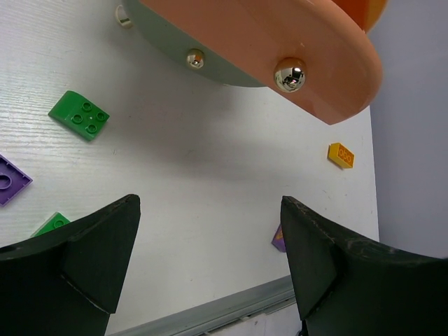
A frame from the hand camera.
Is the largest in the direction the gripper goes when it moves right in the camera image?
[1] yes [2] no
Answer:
1
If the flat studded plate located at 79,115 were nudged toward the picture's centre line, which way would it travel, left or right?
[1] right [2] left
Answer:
1
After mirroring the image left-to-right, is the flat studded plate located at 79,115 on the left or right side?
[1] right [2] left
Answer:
1
